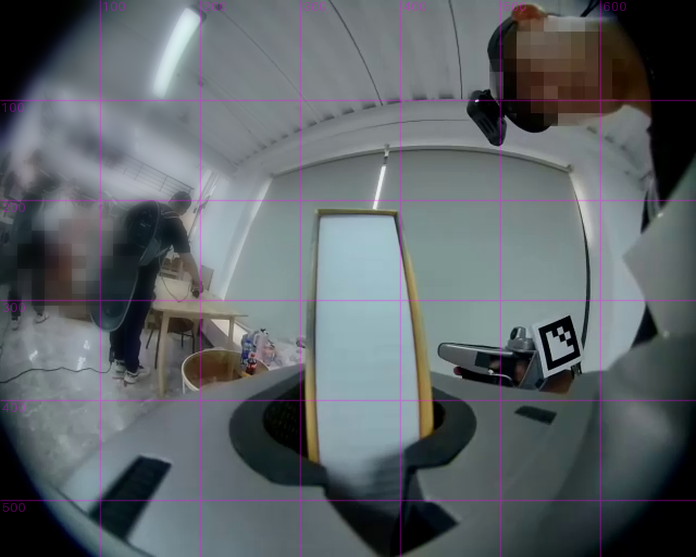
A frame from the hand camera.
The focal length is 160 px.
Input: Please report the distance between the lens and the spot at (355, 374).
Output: Estimated at 0.06 metres.
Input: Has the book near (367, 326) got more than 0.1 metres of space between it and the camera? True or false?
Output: false
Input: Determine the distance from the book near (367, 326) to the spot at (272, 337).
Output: The distance is about 1.56 metres.
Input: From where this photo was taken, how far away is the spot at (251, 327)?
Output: 1.60 metres or so.
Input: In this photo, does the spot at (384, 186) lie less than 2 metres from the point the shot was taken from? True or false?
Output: true
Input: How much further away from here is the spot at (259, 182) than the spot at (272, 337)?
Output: The gap is 0.59 metres.
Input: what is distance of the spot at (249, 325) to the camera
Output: Estimated at 1.62 metres.
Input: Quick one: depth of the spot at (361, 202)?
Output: That's 1.34 metres.
